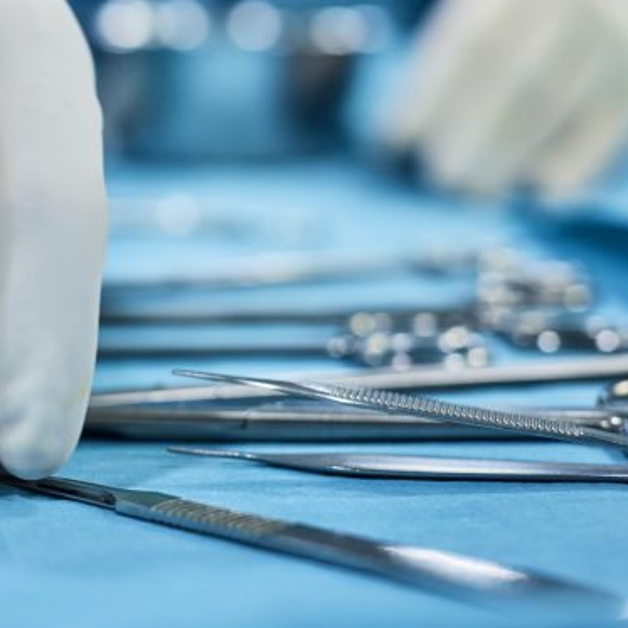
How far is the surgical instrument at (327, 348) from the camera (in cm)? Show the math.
Opposite edges: (97, 348), (490, 348)
Actual size ≈ 7.6 cm
Size in the image = 490 - 97 = 393 px
Focal length ≈ 2310 px
Distance from the camera = focal length × actual size / size in the image = 2310 × 7.6 / 393 = 44.7 cm
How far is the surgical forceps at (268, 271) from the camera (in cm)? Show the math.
Opposite edges: (102, 283), (482, 252)
Actual size ≈ 8.9 cm
Size in the image = √((482 - 102)² + (283 - 252)²) = 381 px
Distance from the camera = focal length × actual size / size in the image = 2310 × 8.9 / 381 = 54.0 cm
